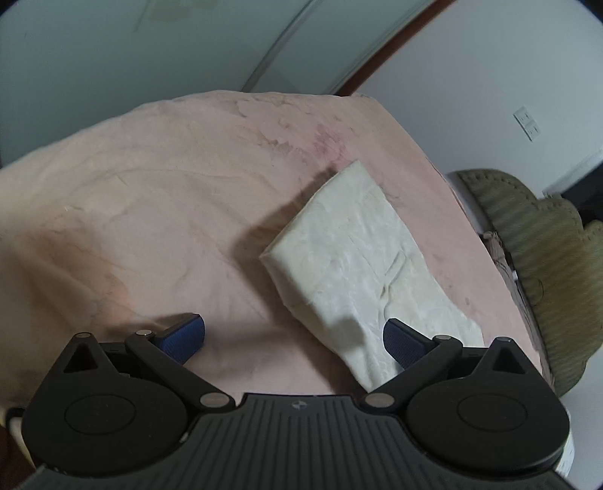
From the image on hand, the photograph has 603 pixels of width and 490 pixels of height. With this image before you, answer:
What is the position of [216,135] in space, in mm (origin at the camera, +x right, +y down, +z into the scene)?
(-65, -93, 199)

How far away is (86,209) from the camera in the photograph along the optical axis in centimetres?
11.5

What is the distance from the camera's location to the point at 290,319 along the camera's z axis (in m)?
0.173

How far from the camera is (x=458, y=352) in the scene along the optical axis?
8.0cm

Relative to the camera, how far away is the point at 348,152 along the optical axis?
35.2cm

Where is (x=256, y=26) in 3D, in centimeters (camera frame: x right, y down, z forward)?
(-11.6, -61.1, 56.6)

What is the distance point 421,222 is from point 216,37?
2.047 ft

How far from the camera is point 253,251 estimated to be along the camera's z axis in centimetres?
17.9

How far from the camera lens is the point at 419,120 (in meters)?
1.427

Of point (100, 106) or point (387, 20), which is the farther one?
point (387, 20)

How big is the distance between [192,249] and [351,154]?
0.275 meters

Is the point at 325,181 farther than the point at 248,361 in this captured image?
Yes

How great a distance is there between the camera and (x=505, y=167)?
126.8 centimetres

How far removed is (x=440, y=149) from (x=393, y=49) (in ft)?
2.179

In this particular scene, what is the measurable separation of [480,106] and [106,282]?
1.788 m

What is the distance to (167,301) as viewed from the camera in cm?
13.1

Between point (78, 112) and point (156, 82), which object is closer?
point (78, 112)

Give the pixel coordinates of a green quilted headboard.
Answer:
(543, 256)

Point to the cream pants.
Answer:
(350, 259)

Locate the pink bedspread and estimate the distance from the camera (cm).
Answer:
(150, 210), 14.2 cm
